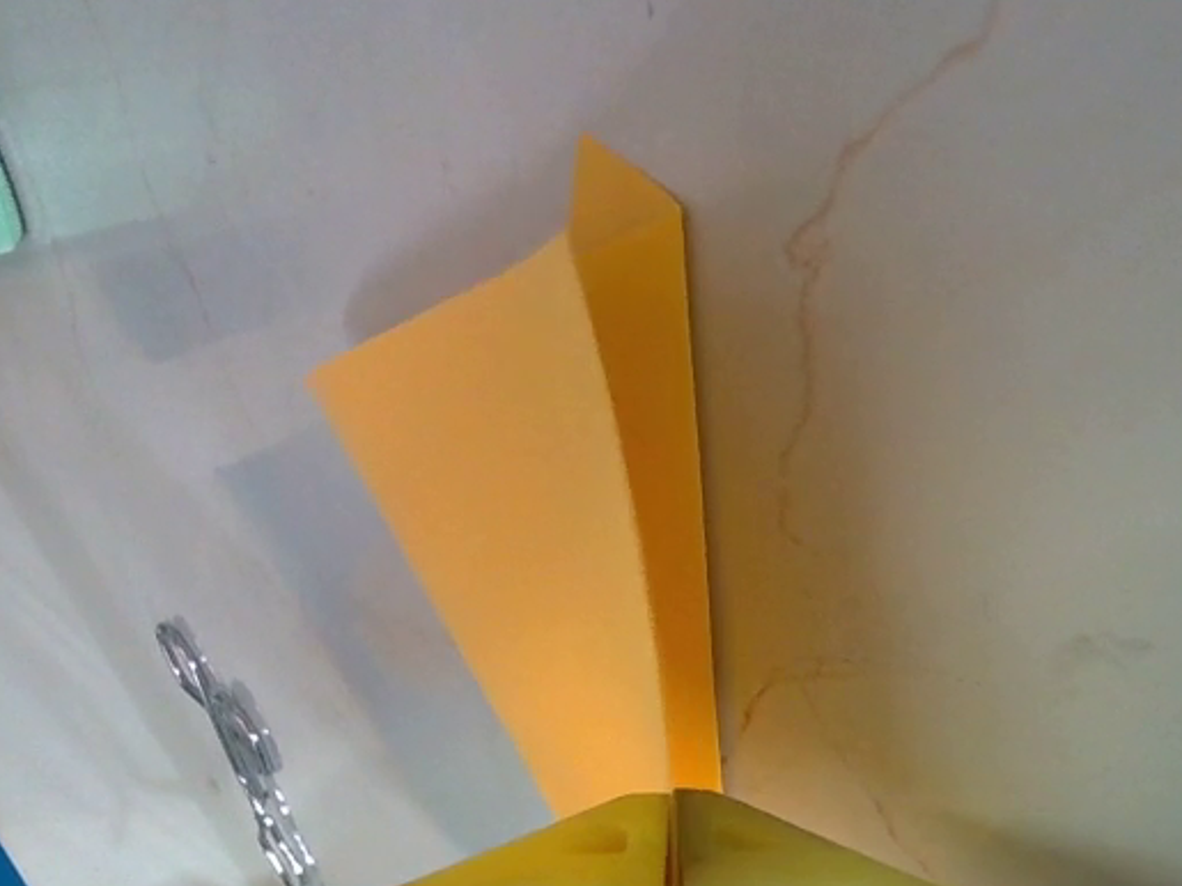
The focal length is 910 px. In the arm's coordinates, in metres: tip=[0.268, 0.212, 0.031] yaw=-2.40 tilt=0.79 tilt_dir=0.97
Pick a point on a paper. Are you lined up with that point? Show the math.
Paper: pixel (540, 519)
Where the gripper would land, going straight down: (795, 732)
Gap right in the picture ≈ -0.044 m
Gap up in the picture ≈ 0.009 m
Picture right, in the arm's axes = (cos(yaw), sin(yaw)) = (cos(-2.40), sin(-2.40)) = (-0.737, -0.675)
Picture up, in the arm's axes = (-sin(yaw), cos(yaw)) = (0.675, -0.737)
Move = gap right · picture right + gap up · picture up = -0.044 · (-0.737, -0.675) + 0.009 · (0.675, -0.737) = (0.039, 0.023) m
Goal = tip + move = (0.268, 0.212) + (0.039, 0.023) = (0.307, 0.235) m
Length of the move = √(0.039² + 0.023²) = 0.045 m
Lined up (within 0.02 m)? 0.045 ≥ 0.02, so no
